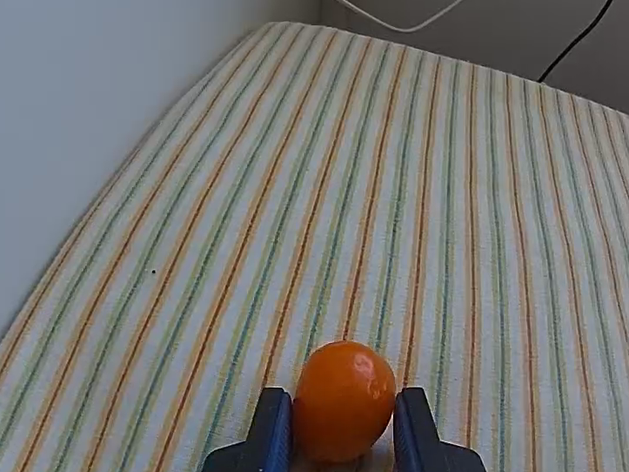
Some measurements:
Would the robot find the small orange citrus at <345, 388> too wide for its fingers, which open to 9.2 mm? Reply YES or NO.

YES

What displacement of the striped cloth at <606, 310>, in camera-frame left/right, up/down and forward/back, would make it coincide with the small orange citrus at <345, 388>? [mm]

left by 88 mm, down by 11 mm, back by 54 mm

